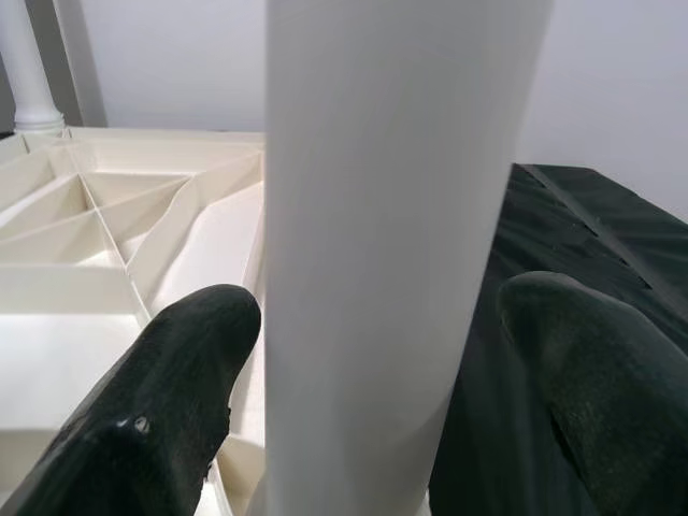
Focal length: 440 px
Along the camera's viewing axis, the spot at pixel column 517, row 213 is 0.408 metres out.
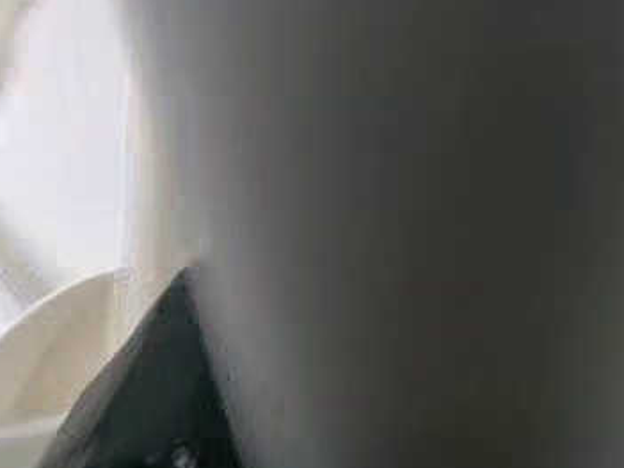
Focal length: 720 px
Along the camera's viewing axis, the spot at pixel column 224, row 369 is 0.070 metres out.
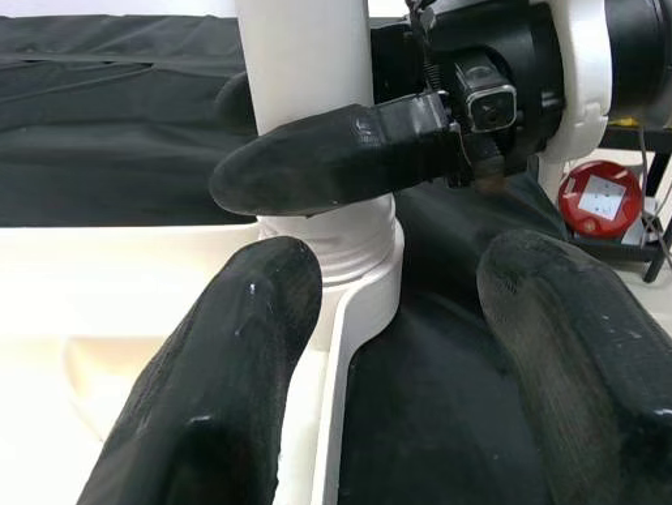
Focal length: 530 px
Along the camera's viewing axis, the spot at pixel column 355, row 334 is 0.186 metres out.
